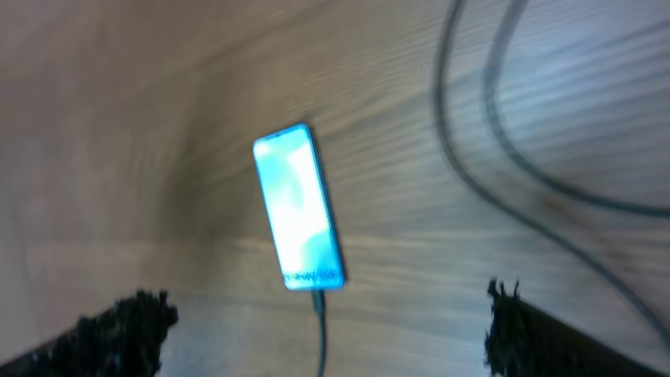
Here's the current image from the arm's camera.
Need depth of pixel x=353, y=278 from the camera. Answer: 12.6 in
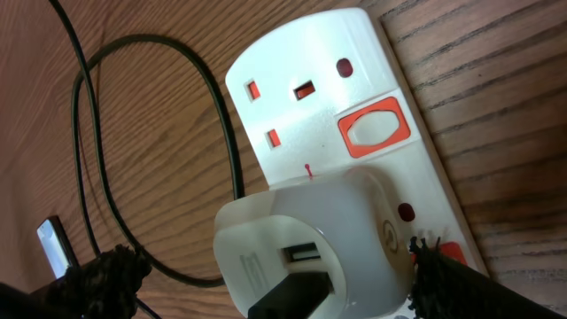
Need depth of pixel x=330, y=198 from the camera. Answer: 3.2 in
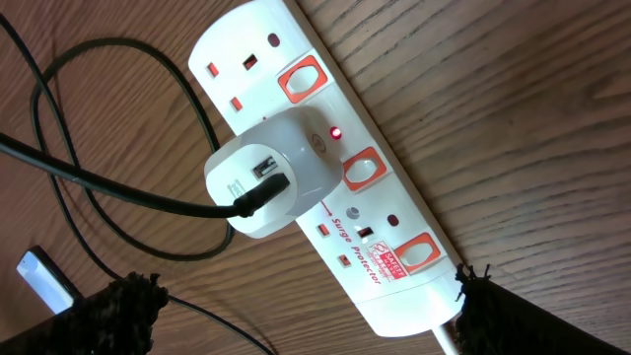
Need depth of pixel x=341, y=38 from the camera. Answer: 6.6 in
